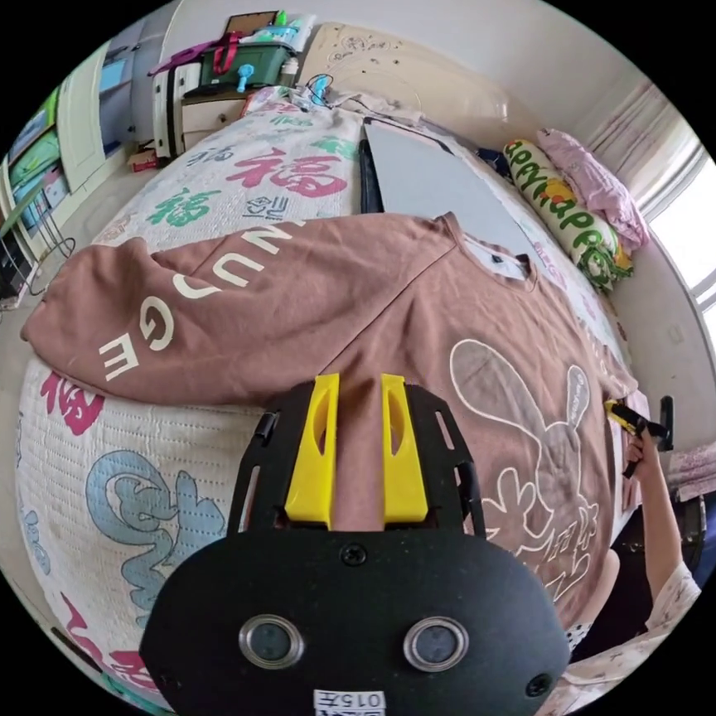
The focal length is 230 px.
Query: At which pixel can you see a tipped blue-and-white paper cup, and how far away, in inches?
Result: There isn't a tipped blue-and-white paper cup in this view.
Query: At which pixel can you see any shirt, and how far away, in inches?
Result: x=423, y=315, 10.4 in
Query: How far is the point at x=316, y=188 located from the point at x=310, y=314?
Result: Close to 12.1 in.
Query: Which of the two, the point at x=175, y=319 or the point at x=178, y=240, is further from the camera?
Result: It's the point at x=178, y=240.
